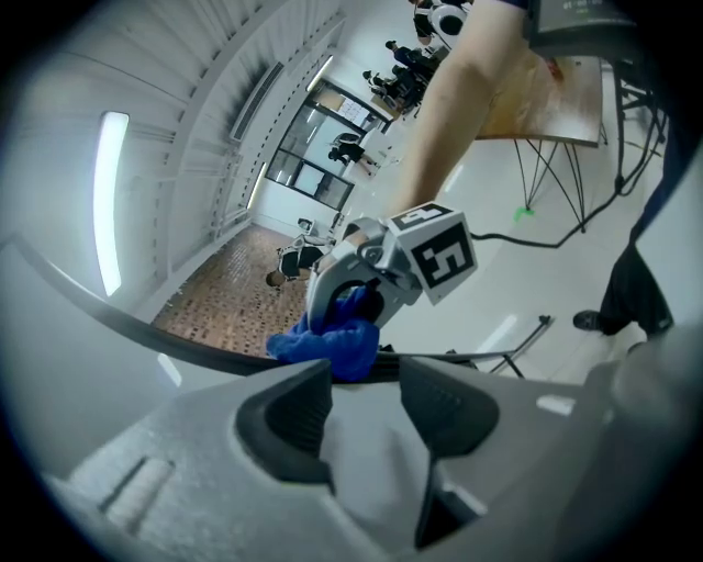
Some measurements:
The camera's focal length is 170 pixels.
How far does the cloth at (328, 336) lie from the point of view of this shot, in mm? 156
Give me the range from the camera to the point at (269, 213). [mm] 4282
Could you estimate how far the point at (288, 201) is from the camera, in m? 4.282
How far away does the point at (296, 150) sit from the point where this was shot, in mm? 3773
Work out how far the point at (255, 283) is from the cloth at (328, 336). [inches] 117.2
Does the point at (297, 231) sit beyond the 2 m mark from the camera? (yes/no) yes
